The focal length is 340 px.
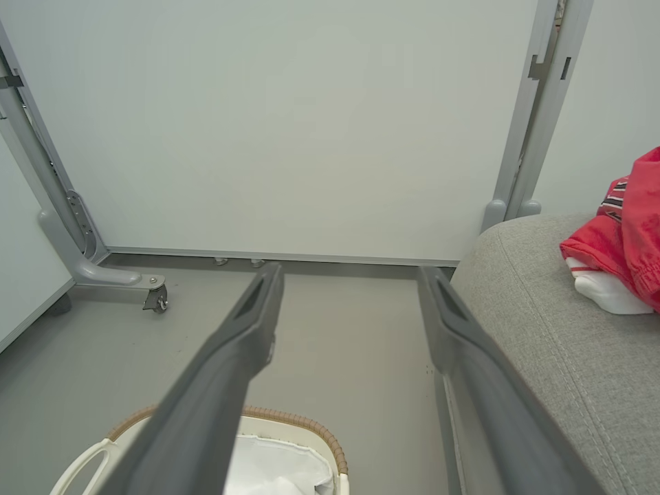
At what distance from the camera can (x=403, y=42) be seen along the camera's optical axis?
59.8cm

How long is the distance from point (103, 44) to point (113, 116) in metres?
0.137

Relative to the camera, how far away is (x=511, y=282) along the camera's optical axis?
355 mm

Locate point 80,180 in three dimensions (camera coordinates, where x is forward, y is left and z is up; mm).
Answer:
(842, 615, 166)

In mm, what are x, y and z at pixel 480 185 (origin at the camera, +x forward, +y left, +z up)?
(706, -317, 131)

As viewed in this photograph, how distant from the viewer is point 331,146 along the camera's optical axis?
0.711m

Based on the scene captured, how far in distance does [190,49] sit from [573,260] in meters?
0.709

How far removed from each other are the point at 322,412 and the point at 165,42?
2.425ft

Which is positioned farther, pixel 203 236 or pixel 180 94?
pixel 203 236

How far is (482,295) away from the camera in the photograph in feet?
1.269

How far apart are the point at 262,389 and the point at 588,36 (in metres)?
0.837

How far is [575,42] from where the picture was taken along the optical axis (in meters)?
0.554

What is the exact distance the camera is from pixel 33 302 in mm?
715

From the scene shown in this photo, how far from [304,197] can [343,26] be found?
13.03 inches

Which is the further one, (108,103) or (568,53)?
(108,103)

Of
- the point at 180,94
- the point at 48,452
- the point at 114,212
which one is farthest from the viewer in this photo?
the point at 114,212

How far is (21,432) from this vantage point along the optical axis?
57.4cm

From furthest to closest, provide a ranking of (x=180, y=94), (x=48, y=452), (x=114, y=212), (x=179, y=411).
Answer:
(x=114, y=212) → (x=180, y=94) → (x=48, y=452) → (x=179, y=411)

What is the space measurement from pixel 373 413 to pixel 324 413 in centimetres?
8.8

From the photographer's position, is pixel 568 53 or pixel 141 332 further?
pixel 141 332

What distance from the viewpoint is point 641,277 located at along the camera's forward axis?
0.737ft

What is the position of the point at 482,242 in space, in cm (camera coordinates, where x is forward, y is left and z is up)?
(45.0, -20.7, 0.8)

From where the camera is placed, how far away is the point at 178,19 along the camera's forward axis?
62.5 cm
